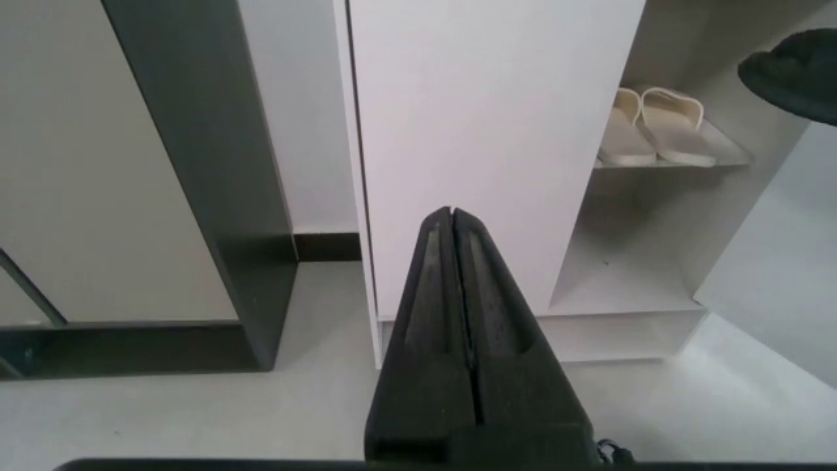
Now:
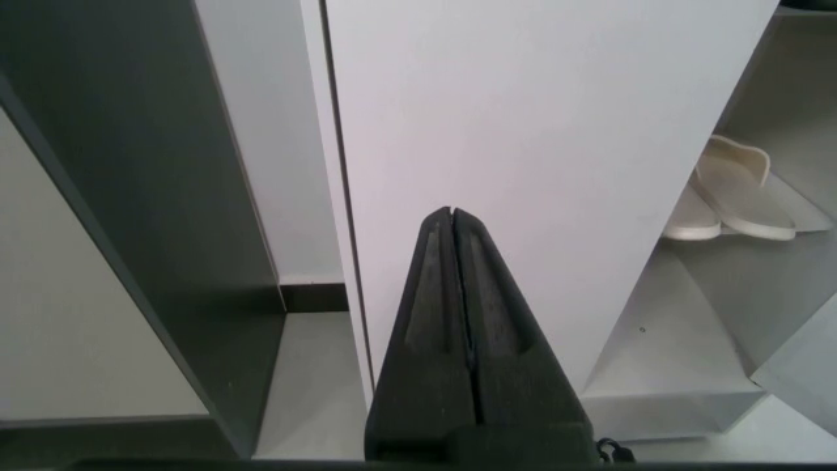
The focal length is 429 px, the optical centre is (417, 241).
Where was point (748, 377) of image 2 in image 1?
[691, 297]
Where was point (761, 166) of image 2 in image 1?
[697, 114]
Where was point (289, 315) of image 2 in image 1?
[301, 264]
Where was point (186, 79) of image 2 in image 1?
[225, 40]
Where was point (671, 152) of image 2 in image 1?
[598, 79]
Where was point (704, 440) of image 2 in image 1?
[661, 362]
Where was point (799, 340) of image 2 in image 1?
[728, 259]
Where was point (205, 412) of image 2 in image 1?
[235, 321]
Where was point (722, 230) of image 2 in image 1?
[658, 161]
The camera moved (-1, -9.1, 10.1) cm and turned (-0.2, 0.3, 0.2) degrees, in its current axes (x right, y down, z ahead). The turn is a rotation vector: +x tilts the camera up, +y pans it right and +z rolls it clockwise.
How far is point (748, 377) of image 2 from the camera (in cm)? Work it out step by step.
Match in image 1: (691, 297)
Lens distortion: small
Corrected for the turn = (691, 297) rotated by (0.2, -0.3, -0.2) degrees = (688, 294)
Shift in y = 294 - 377 = -83 px
Pixels from centre = 294 - 241 = 53 px
Depth = (focal length × move down - pixels from centre × move ahead) / shift = (429 × (-9.1) - 53 × 10.1) / (-83) = (-3903.9 - 535.3) / (-83) = -4439.2 / (-83) = 53.5 cm
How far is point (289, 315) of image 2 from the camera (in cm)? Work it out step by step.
Match in image 1: (301, 264)
Lens distortion: small
Corrected for the turn = (301, 264) rotated by (0.2, -0.3, -0.2) degrees = (299, 263)
Shift in y = 263 - 315 = -52 px
Pixels from centre = 263 - 241 = 22 px
Depth = (focal length × move down - pixels from centre × move ahead) / shift = (429 × (-9.1) - 22 × 10.1) / (-52) = (-3903.9 - 222.2) / (-52) = -4126.1 / (-52) = 79.3 cm
